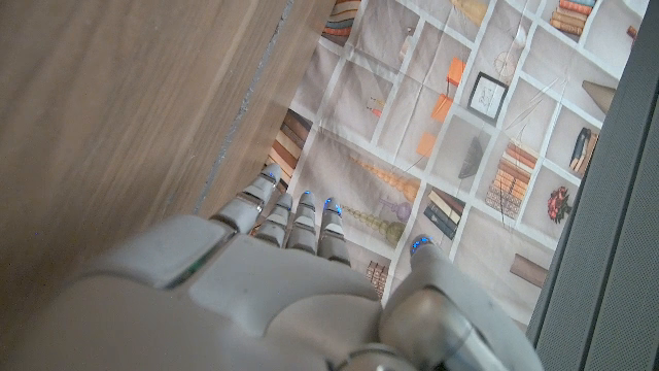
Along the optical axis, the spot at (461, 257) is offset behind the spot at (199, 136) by 39.1 centimetres.
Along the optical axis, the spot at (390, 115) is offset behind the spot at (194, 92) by 40.4 centimetres.
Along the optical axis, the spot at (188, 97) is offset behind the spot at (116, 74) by 6.1 centimetres.
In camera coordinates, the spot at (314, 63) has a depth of 56.8 centimetres.
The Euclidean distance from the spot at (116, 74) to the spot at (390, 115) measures 54.9 centimetres.
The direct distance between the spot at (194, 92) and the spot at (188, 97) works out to 0.6 centimetres.
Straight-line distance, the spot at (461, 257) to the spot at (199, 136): 64.3 centimetres.
